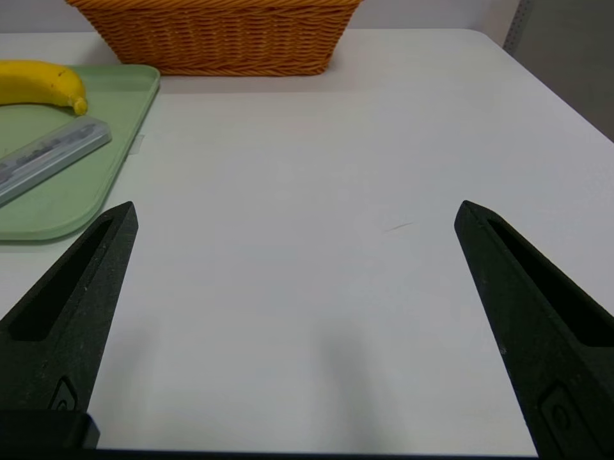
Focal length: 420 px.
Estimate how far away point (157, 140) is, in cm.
35.3
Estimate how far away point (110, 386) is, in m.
0.190
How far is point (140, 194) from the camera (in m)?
0.297
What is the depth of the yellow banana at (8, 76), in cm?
39.1
